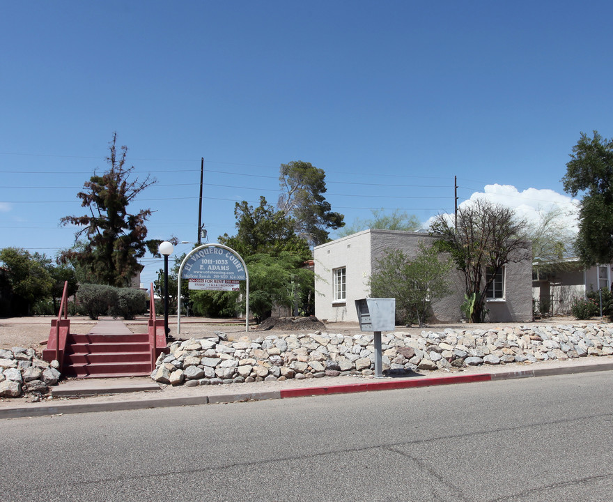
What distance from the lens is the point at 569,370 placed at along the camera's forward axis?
12.4 meters

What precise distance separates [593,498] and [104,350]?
9.59m

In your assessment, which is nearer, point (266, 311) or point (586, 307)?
point (266, 311)

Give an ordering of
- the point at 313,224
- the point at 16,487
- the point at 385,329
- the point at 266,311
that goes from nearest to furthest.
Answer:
the point at 16,487 → the point at 385,329 → the point at 266,311 → the point at 313,224

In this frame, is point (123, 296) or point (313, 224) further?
point (313, 224)

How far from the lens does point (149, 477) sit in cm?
474

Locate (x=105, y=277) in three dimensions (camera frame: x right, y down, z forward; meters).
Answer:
(-12.52, 1.63, 32.34)

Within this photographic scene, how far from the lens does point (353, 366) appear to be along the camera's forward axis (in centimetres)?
1135

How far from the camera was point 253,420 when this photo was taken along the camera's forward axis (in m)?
7.36

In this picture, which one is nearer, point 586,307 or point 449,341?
point 449,341

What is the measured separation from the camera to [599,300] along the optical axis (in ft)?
77.5

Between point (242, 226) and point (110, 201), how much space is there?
26.7ft

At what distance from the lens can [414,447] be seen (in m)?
5.67

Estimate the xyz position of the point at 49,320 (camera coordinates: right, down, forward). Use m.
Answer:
(-9.49, 2.56, 19.19)

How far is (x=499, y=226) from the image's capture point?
20406 mm

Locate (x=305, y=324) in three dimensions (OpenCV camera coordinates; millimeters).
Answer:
(-30, 2145, 15148)

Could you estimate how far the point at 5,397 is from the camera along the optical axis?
8.58 metres

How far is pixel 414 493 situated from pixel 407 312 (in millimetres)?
14753

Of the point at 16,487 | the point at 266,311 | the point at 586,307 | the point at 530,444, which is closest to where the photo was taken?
the point at 16,487

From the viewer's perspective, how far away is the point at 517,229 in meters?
21.0

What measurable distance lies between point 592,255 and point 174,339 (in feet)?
55.7

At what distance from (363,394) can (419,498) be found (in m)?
5.36

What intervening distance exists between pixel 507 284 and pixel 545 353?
903cm
